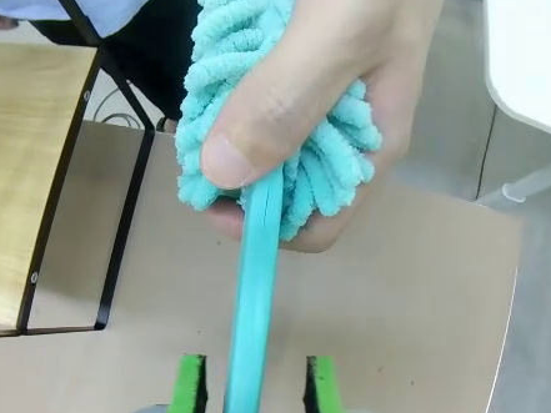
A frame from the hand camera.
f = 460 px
depth of the spot at x=90, y=223
439 millimetres
Find the real distance, not the image one, between the spot at x=90, y=223 and the spot at x=80, y=344.
125 millimetres
Depth to the spot at x=387, y=46, please.
122 millimetres
How far does the spot at x=299, y=166 lie from the point of view of this shot?
128 millimetres
distance camera the spot at x=457, y=301
389 millimetres
Determine whether the spot at x=264, y=277 is located at a distance greater than 250 millimetres from the camera.
Nope
What's the range from the camera to the spot at x=80, y=344?
411 millimetres
